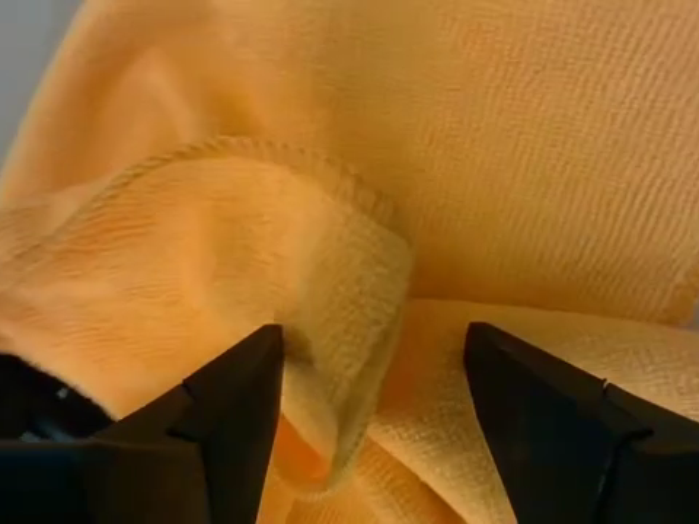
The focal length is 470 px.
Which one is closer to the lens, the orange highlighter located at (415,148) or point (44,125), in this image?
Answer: not in the image
Which sits in front relative to the camera, point (213,392) or point (19,90)?
Answer: point (213,392)
Give me the depth of the orange towel located at (335,291). In cm, please. Digits only.
Answer: 10.3
